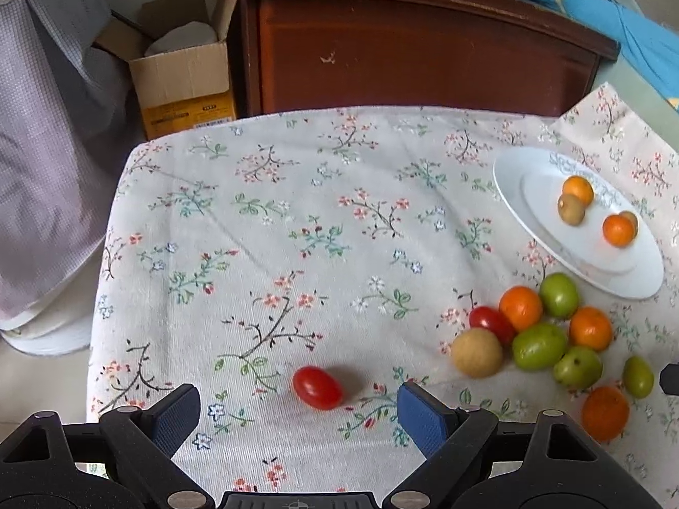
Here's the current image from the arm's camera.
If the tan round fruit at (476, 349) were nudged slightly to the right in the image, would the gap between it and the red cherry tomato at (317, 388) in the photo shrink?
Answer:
No
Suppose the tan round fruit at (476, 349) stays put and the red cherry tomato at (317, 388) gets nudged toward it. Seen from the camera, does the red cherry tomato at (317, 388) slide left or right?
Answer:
Right
